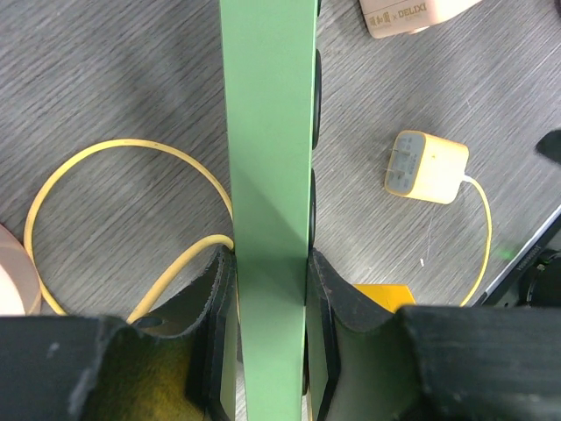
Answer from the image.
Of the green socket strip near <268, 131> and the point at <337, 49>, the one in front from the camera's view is the green socket strip near <268, 131>.
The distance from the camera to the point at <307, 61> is 102 millimeters.
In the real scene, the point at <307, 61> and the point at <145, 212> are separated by 114 millimeters, point to point.
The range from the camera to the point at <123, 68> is 153 millimeters.
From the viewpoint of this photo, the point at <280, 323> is 144 millimeters away.
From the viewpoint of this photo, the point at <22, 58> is 137 millimeters away.
